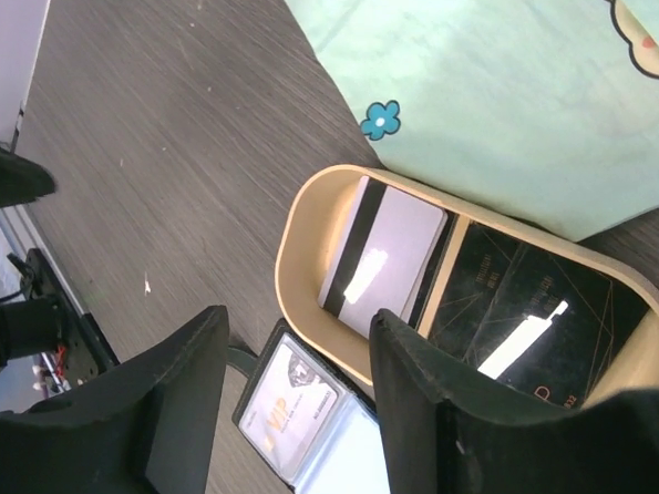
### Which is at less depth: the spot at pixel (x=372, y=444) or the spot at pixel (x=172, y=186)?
the spot at pixel (x=372, y=444)

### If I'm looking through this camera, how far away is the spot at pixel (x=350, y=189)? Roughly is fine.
11 inches

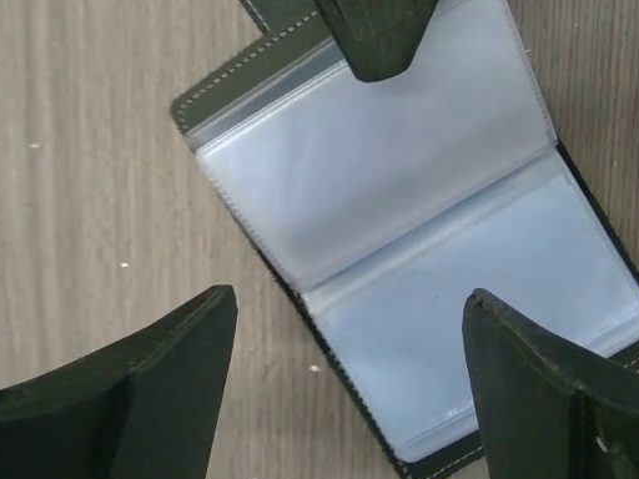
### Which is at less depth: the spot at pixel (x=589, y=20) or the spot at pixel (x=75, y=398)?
the spot at pixel (x=75, y=398)

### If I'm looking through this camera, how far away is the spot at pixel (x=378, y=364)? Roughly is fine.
7 inches

